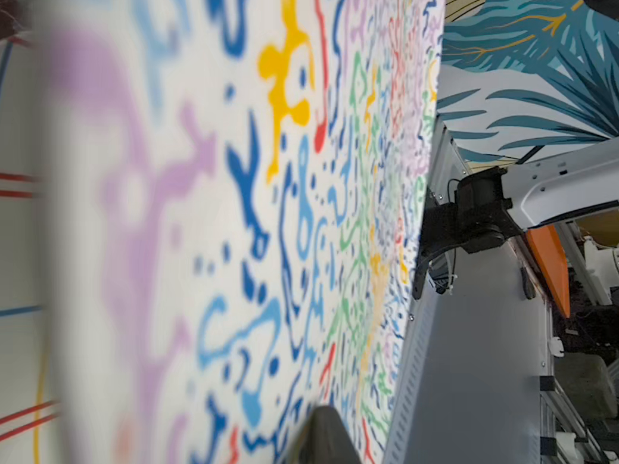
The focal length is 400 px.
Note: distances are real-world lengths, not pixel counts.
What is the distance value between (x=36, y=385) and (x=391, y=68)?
0.237m

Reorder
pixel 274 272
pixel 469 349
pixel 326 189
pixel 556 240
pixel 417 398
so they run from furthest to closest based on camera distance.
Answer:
pixel 556 240 > pixel 469 349 > pixel 417 398 > pixel 326 189 > pixel 274 272

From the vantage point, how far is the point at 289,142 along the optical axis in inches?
2.65

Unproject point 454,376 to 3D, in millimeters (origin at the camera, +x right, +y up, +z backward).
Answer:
(210, -196, -630)

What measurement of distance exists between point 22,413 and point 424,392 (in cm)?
47.6

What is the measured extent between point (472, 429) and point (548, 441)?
28.1 cm

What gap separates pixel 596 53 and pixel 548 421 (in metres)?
0.655

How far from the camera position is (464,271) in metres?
0.748

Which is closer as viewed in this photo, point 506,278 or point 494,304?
point 494,304

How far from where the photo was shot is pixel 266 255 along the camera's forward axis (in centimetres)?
6.5

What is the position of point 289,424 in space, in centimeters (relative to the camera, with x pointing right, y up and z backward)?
(-0.4, -3.5, -8.3)

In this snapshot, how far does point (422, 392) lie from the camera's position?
1.841ft

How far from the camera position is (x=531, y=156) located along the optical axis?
33.02 inches

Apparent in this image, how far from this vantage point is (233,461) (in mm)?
63

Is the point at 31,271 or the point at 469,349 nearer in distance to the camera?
the point at 31,271

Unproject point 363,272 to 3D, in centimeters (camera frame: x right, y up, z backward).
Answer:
(1.8, -1.2, -13.9)

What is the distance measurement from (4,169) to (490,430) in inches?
28.56

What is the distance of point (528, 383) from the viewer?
0.838 metres

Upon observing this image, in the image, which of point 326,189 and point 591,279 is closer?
point 326,189

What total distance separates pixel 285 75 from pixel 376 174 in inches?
3.23

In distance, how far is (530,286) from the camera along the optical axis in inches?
38.33

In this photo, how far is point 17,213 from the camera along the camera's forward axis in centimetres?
19.3

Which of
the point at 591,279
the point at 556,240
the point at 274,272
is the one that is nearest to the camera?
the point at 274,272
